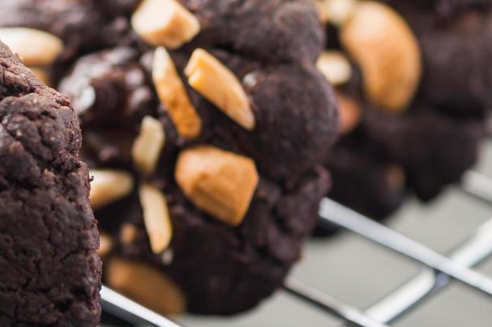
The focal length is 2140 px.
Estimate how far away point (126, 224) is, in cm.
30.6
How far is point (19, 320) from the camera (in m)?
0.270
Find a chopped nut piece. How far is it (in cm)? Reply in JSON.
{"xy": [384, 54], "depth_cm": 32.7}
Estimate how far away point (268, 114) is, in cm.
29.7
